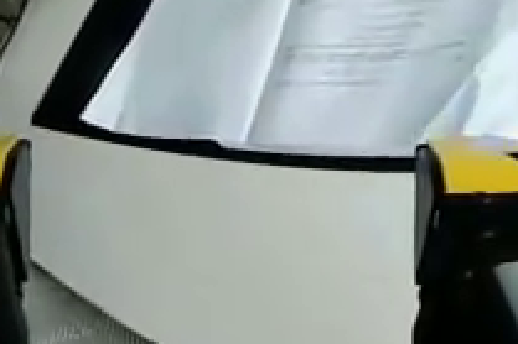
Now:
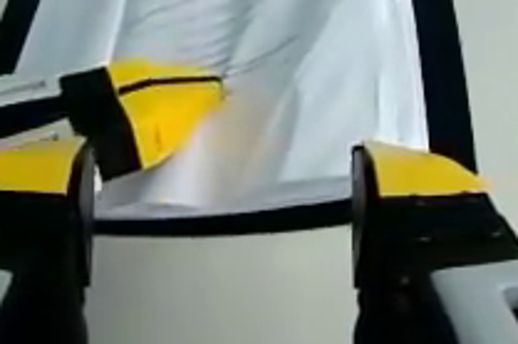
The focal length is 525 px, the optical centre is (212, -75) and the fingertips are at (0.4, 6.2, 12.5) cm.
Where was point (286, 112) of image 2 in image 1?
[466, 93]
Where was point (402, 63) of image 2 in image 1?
out of view
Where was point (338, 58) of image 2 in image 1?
[500, 64]
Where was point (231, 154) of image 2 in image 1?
[411, 114]
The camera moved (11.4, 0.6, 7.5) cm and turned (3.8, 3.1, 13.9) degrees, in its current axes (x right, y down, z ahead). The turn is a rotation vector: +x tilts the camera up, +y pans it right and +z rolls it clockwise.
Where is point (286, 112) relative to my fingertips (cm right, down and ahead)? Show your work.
In image 1: (466, 93)
Lens distortion: too large to triangulate
Depth by eye ≈ 18.6 cm
Right of the camera ≈ 2.8 cm
Down from the camera ≈ 7.0 cm
From the fingertips = (right, down, depth) - fingertips = (2.8, 7.0, 18.6) - (0.4, 6.2, 12.5) = (2.4, 0.8, 6.1) cm
Would closing now pinch that exact spot? no
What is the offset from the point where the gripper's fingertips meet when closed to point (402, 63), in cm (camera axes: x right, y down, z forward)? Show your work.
In image 1: out of view, so can't triangulate
Depth by eye ≈ 16.5 cm
Right of the camera ≈ 6.4 cm
Down from the camera ≈ 4.7 cm
From the fingertips = (right, down, depth) - fingertips = (6.4, 4.7, 16.5) - (0.4, 6.2, 12.5) = (6.0, -1.5, 4.0) cm
Would closing now pinch that exact spot? no
